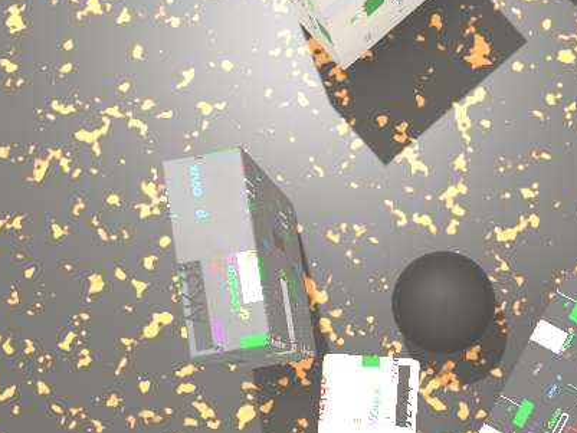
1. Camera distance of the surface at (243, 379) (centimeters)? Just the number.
81.6
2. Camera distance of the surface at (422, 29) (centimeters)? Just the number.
82.9
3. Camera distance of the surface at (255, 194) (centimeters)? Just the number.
66.4
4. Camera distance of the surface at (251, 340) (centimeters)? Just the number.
63.1
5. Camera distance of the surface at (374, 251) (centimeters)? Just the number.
81.6
